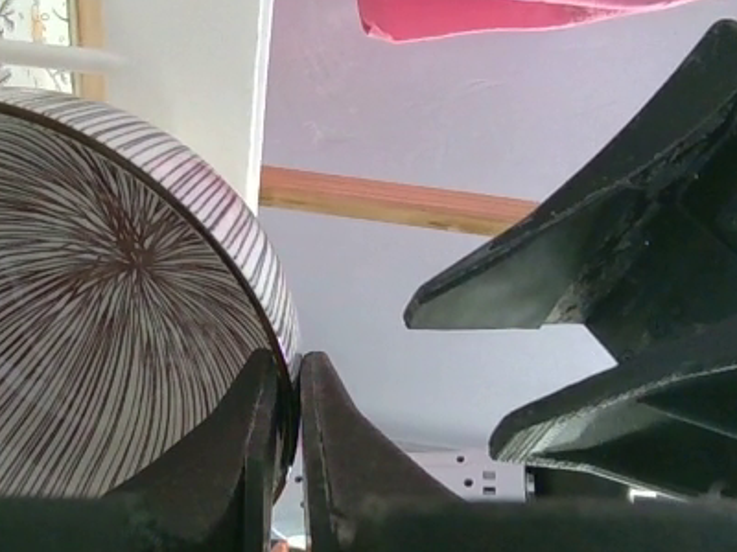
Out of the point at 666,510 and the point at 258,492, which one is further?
the point at 258,492

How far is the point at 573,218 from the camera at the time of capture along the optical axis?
0.665ft

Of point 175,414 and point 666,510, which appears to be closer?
point 666,510

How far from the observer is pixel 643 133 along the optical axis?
8.17 inches

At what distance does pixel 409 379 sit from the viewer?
958 mm

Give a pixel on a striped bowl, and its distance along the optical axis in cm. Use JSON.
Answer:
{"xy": [23, 319], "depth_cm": 18.1}

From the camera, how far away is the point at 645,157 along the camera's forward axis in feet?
0.666

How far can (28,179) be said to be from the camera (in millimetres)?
160

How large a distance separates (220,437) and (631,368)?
110 millimetres

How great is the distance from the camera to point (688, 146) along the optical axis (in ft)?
0.671

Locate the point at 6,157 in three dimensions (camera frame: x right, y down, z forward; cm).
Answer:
(-8.1, -2.7, 15.3)

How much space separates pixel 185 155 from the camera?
0.130 meters

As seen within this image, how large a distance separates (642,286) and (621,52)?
543 millimetres

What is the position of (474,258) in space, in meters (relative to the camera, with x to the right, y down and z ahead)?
(0.029, -0.005, 0.199)

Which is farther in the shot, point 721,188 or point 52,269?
point 721,188

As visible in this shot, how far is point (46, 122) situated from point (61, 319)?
0.082 metres

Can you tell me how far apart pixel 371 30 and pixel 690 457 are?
524 mm

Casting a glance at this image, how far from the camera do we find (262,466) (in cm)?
8.7
